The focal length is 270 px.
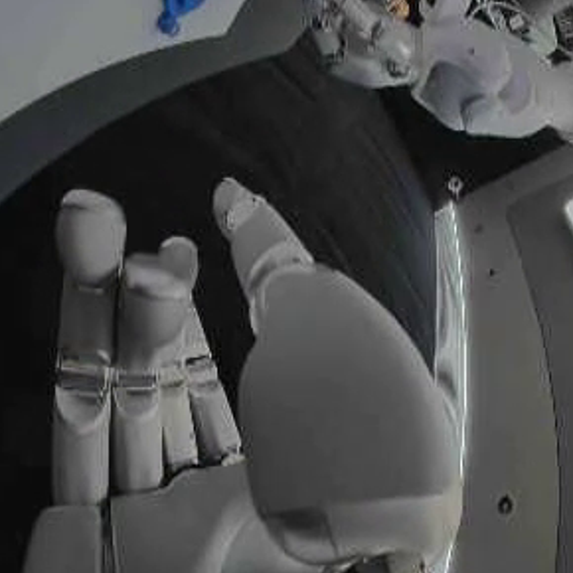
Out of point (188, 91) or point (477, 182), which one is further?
point (477, 182)

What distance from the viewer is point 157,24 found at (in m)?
0.212

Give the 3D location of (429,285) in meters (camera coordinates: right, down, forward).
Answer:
(1.141, -0.019, 1.983)

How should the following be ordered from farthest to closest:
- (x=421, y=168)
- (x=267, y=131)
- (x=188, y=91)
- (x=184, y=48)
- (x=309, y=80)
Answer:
(x=421, y=168)
(x=309, y=80)
(x=267, y=131)
(x=188, y=91)
(x=184, y=48)

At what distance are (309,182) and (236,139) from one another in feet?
1.187

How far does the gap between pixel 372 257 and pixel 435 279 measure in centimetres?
121.0

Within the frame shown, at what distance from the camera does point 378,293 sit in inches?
50.98

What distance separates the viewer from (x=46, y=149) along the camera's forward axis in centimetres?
20.2

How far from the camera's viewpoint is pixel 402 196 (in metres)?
2.028

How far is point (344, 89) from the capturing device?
1778 mm

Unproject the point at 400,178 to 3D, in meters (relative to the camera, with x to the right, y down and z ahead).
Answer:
(0.974, -0.731, 2.127)

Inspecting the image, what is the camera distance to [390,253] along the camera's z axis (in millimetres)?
1530

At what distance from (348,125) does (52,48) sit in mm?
1735

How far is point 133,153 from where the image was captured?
568 mm

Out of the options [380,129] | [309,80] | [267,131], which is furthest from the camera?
[380,129]

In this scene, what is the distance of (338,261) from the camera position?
110.2 centimetres

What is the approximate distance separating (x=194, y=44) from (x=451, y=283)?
231.9cm

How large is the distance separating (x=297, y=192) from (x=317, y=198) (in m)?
0.125

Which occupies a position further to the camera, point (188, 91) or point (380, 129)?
point (380, 129)

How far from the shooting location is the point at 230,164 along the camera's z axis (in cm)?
80.0

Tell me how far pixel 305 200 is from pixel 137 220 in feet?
2.180

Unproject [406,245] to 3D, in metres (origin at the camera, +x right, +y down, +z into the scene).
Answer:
(0.833, -0.230, 1.774)

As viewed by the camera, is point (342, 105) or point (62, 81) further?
point (342, 105)
